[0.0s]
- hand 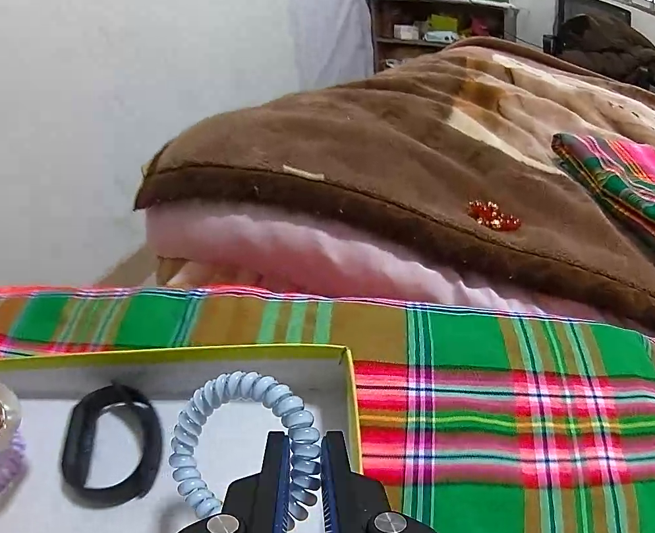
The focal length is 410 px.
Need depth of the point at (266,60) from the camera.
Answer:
Approx. 137 cm
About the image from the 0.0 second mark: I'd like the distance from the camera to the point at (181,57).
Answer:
Approx. 104 cm
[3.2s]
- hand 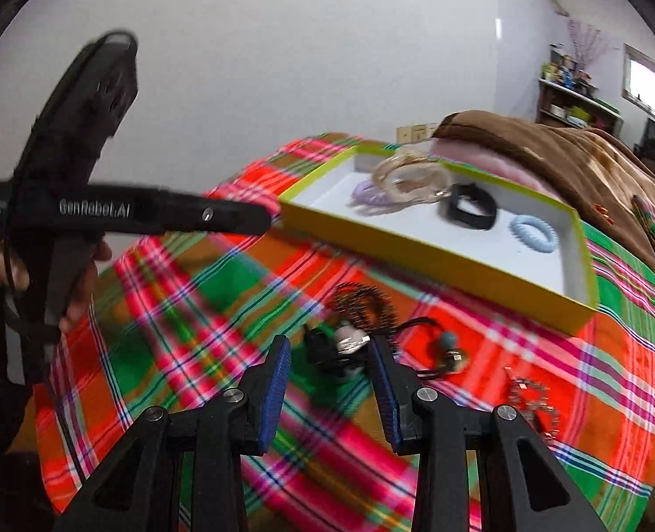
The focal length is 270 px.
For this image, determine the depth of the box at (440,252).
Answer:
Approx. 17 cm
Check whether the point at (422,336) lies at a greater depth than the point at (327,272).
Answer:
No
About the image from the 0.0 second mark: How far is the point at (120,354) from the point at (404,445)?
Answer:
Approx. 15 cm
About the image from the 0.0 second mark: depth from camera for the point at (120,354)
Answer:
Approx. 19 cm
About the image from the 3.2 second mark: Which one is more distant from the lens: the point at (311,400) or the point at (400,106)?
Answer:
The point at (400,106)
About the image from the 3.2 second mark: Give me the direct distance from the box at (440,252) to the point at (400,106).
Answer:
Approx. 113 cm
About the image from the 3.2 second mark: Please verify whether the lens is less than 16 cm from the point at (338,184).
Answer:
No
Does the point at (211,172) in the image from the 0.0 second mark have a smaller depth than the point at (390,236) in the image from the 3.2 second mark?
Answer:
No
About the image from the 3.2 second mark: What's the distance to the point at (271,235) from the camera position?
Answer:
Approx. 25 cm
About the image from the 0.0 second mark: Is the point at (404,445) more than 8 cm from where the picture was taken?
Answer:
Yes
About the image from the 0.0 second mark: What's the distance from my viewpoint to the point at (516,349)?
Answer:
Approx. 21 cm
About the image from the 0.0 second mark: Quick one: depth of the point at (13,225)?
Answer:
Approx. 74 cm
